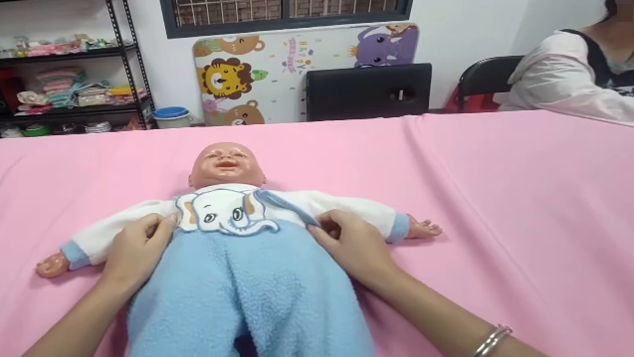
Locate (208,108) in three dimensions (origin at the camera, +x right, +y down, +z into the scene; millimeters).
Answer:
(-778, -680, 2183)

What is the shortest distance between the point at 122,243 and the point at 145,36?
215.1 cm

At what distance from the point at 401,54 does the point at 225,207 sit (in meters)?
2.596

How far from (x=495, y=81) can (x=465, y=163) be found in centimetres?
103.2

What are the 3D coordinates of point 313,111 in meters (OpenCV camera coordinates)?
(-0.020, -0.665, 2.409)

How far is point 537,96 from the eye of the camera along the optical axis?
110.7cm

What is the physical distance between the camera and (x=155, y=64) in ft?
6.171

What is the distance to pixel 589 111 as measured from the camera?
99.6cm

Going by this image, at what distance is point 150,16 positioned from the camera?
1692 mm

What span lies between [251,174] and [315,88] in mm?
1954

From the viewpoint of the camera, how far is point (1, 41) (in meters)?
1.525

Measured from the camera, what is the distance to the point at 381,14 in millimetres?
2350

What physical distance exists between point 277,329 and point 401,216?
9.63 inches

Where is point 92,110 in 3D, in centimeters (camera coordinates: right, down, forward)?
(-161.9, -64.6, 193.8)

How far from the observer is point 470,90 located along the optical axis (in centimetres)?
149.2

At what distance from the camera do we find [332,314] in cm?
28.6

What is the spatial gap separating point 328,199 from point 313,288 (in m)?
0.185

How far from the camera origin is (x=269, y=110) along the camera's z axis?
2347 millimetres
